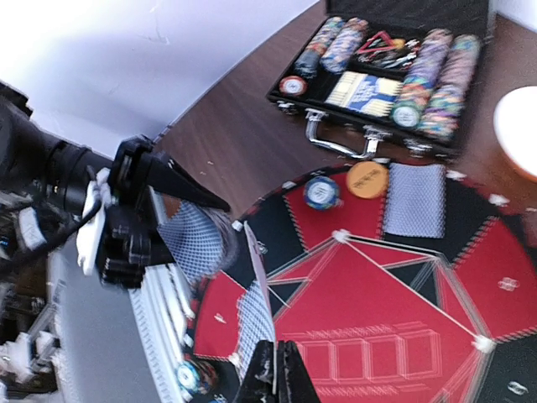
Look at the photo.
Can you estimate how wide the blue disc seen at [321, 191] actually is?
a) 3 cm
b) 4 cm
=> b
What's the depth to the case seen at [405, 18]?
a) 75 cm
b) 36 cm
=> b
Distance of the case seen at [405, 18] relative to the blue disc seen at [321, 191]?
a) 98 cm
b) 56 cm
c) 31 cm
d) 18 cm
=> c
